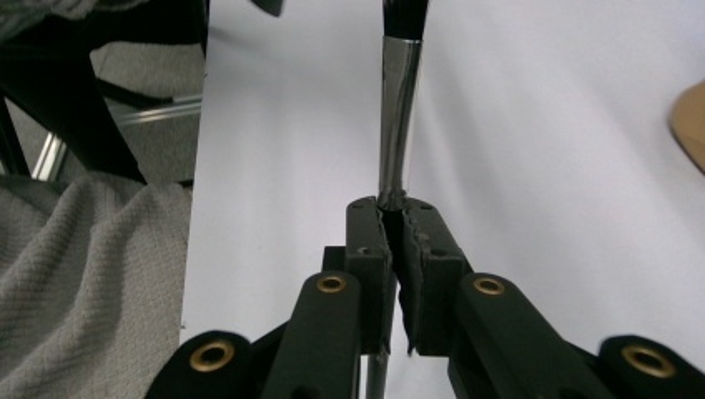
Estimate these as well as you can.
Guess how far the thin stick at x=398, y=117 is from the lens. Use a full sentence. The camera depth at the thin stick at x=398, y=117 is 8.1 cm.
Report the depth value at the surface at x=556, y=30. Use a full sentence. Measured from the camera, the surface at x=556, y=30 is 28.5 cm away.
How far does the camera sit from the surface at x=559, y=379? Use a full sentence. Along the camera's viewing axis, the surface at x=559, y=379 is 4.7 cm out.
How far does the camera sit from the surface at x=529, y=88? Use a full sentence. The photo places the surface at x=529, y=88 at a depth of 25.7 cm.
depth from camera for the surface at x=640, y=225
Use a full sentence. Relative to the camera, the surface at x=640, y=225 sits at a depth of 19.9 cm.
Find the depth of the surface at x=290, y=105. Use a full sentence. In this image, the depth of the surface at x=290, y=105 is roughly 27.4 cm.
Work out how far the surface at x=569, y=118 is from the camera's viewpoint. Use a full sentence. The distance between the lens and the surface at x=569, y=118 is 24.0 cm.
